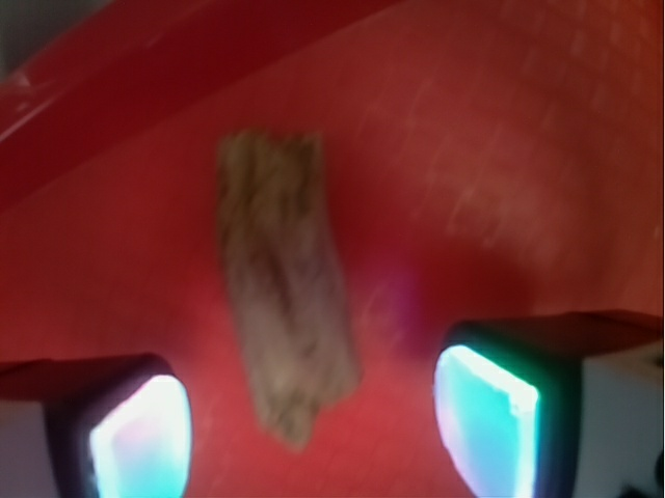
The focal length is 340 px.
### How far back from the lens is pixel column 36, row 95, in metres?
Maybe 0.061 m.

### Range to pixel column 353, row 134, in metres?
0.070 m or so.

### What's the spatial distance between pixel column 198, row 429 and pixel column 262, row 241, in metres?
It's about 0.056 m.

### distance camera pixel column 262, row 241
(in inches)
Roughly 2.4 in.

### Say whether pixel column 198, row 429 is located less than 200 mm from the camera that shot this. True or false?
True.

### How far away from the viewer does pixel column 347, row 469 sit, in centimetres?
The depth is 8.3 cm.

